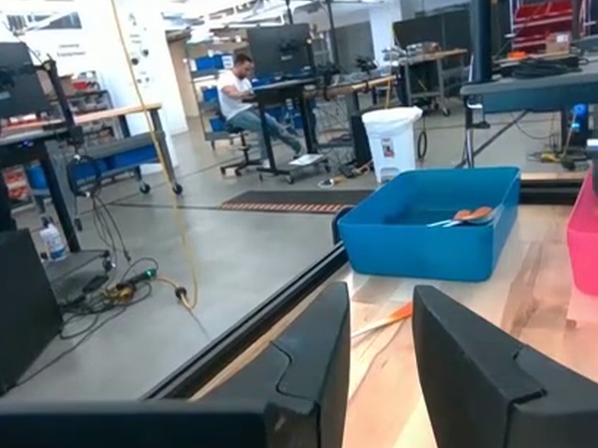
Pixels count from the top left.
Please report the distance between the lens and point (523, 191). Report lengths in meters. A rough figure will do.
0.7 m
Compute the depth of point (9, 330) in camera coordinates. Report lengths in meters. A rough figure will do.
2.2 m
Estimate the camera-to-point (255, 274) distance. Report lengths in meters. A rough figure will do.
2.9 m
